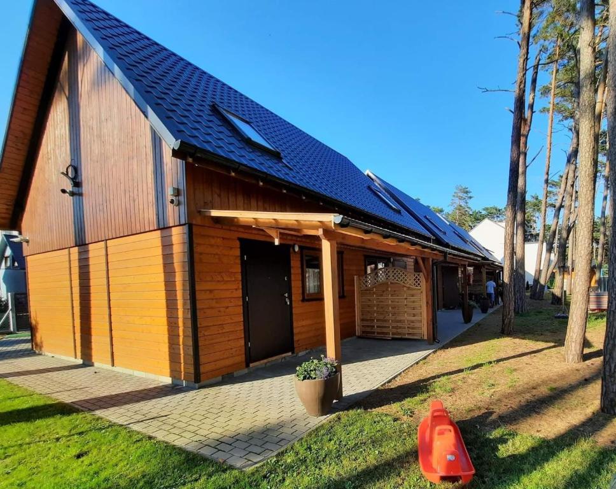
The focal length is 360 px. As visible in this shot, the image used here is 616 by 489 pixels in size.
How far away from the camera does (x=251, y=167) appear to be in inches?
242

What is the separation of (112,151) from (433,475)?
717cm

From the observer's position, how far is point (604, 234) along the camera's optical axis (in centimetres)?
2636

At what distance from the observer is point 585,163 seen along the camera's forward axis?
6371mm

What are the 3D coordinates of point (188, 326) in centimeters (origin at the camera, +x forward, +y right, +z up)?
(561, -188, -129)

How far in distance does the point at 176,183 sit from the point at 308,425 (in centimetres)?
403

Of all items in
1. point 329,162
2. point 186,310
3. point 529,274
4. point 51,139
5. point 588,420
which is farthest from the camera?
point 529,274

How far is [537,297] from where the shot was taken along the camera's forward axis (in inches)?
837

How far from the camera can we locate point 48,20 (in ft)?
24.9

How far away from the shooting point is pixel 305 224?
4.79m

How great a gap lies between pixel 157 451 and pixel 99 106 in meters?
6.47

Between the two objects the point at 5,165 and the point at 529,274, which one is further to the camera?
the point at 529,274

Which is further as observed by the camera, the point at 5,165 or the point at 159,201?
the point at 5,165

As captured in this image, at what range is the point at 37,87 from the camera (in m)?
8.46

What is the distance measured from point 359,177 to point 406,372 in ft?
32.6

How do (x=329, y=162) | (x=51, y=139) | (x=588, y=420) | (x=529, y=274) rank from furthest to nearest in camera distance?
(x=529, y=274), (x=329, y=162), (x=51, y=139), (x=588, y=420)

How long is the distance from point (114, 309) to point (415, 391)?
5.73m

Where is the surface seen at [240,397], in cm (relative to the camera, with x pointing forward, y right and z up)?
(519, -98, -222)

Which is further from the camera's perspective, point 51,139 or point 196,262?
point 51,139

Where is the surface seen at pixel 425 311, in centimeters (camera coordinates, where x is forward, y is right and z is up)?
(912, 299, -170)

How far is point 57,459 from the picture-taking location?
3.59 meters

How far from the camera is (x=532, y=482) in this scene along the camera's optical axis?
2947 millimetres

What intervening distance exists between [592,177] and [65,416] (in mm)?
9072
